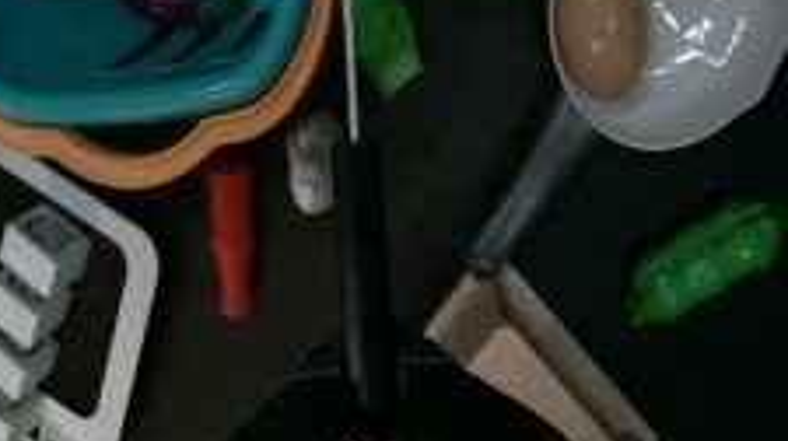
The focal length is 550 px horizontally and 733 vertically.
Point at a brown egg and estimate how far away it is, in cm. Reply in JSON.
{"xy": [600, 5], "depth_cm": 26.9}
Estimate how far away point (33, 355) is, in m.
0.360
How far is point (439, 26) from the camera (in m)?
0.319
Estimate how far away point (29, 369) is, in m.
0.354
